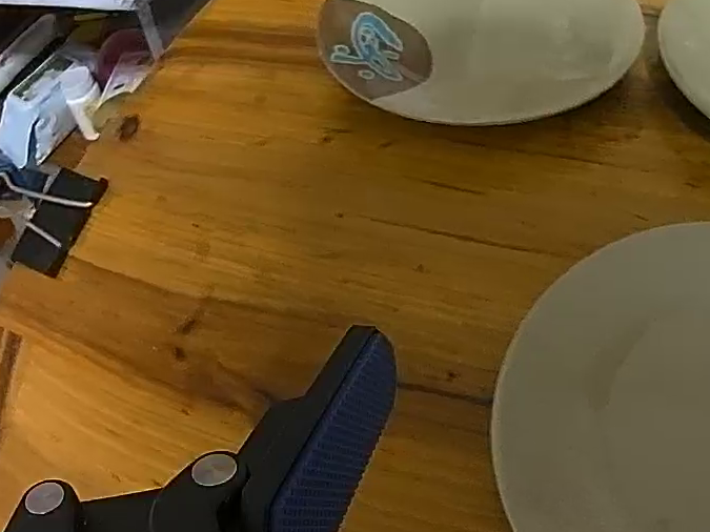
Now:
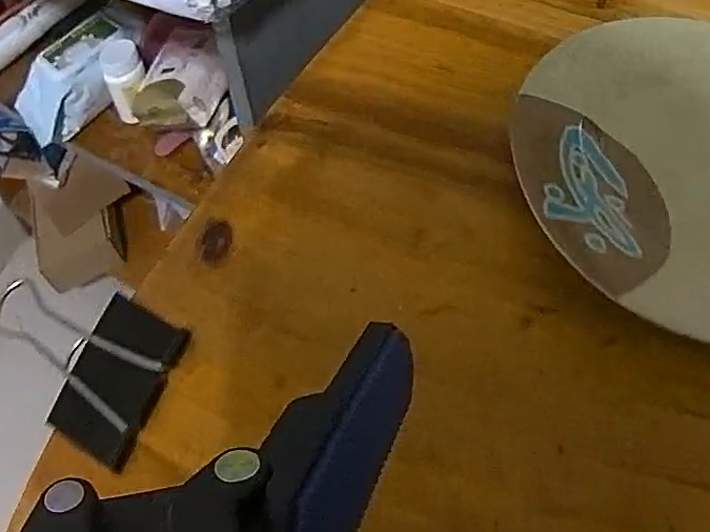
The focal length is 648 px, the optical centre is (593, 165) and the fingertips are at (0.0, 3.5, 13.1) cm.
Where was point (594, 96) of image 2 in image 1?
out of view
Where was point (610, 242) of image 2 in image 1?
[378, 73]
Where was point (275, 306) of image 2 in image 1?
[160, 157]
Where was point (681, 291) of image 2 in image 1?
[431, 97]
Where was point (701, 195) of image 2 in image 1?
[459, 39]
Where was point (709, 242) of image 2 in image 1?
[462, 66]
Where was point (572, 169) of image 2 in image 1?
[360, 37]
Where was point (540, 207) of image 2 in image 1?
[329, 58]
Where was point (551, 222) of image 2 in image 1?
[336, 66]
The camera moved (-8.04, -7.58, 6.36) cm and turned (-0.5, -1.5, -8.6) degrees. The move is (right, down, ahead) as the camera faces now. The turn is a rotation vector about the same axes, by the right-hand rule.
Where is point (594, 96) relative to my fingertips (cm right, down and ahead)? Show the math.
Match in image 1: out of view, so can't triangulate
Depth: about 23.8 cm
Right of the camera = (x - centre x) * depth / focal length = (594 - 593) * 23.8 / 648 = 0.0 cm
Down from the camera = (y - centre y) * depth / focal length = (96 - 165) * 23.8 / 648 = -2.5 cm
From the fingertips = (right, down, depth) - fingertips = (0.0, -2.5, 23.8) - (0.0, 3.5, 13.1) = (0.0, -6.0, 10.7) cm
Would closing now pinch that exact spot? no
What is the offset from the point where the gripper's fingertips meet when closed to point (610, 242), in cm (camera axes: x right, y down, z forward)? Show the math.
Match in image 1: (378, 73)
Lens distortion: small
Without the rotation = (378, 73) rotated by (0.5, 1.5, 8.6) degrees = (413, 38)
Parallax in y = 38 - 242 = -204 px
Pixels from centre = 38 - 165 = -127 px
Depth = (focal length * move down - pixels from centre * move ahead) / parallax = (648 * (-7.58) - (-127) * 6.36) / (-204) = (-4911.84 - (-807.72)) / (-204) = -4104.12 / (-204) = 20.1 cm
Right of the camera = (x - centre x) * depth / focal length = (610 - 593) * 20.1 / 648 = 0.5 cm
Down from the camera = (y - centre y) * depth / focal length = (242 - 165) * 20.1 / 648 = 2.4 cm
From the fingertips = (right, down, depth) - fingertips = (0.5, 2.4, 20.1) - (0.0, 3.5, 13.1) = (0.5, -1.1, 7.0) cm
Would closing now pinch that exact spot? no
